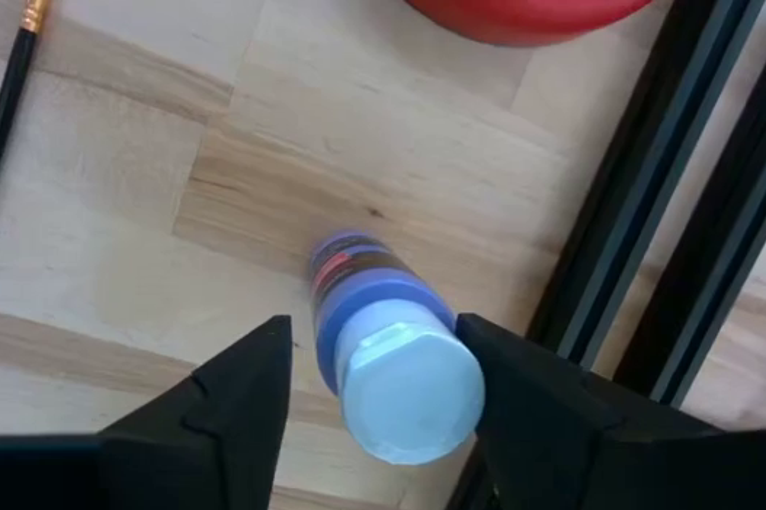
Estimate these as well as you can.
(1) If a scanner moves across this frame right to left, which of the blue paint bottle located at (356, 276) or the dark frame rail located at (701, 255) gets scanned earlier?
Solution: the dark frame rail
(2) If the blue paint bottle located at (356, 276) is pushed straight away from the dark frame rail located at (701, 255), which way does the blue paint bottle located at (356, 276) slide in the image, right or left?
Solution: left
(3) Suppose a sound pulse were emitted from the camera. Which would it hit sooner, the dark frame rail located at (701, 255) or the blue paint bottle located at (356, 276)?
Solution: the blue paint bottle
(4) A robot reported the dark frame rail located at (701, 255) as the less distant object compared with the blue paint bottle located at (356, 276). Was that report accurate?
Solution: no
